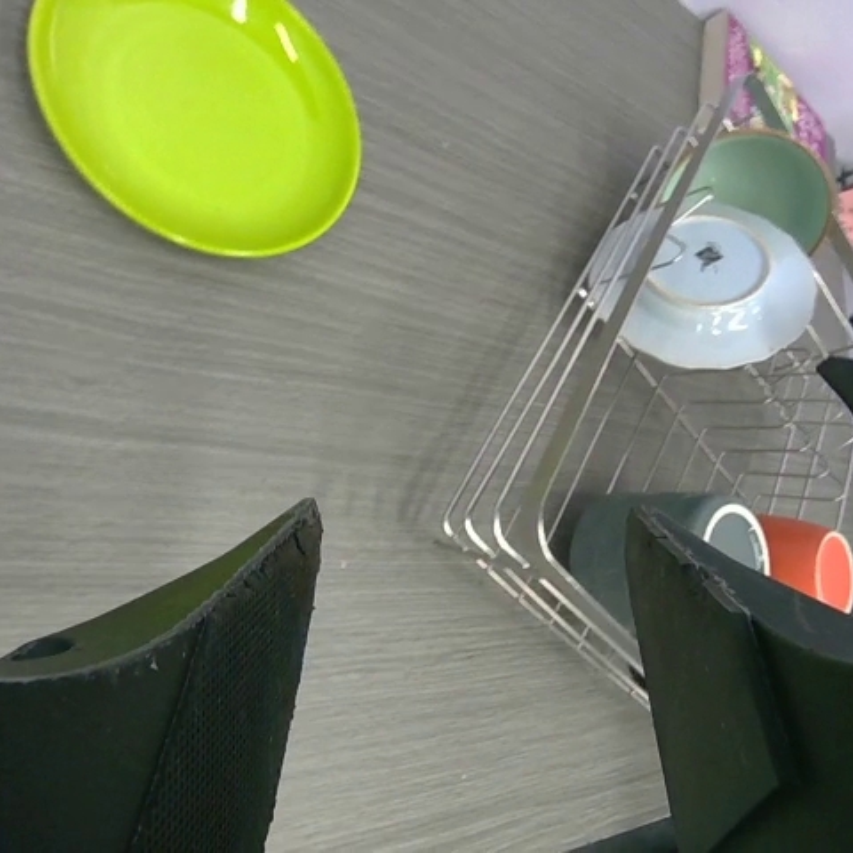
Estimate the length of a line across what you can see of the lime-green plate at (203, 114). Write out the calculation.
Real size ≈ 14.5 cm
Opposite edges: (52, 127), (358, 127)
Size in pixels = 358 − 52 = 306 px
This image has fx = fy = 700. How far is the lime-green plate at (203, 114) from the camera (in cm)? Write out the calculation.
Distance from the camera = focal length × real size / size in pixels = 700 × 14.5 / 306 = 33.2 cm
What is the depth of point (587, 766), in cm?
45.0
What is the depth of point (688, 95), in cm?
63.9
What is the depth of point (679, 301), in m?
0.433
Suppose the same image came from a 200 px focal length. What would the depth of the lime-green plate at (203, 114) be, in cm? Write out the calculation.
Distance from the camera = focal length × real size / size in pixels = 200 × 14.5 / 306 = 9.5 cm
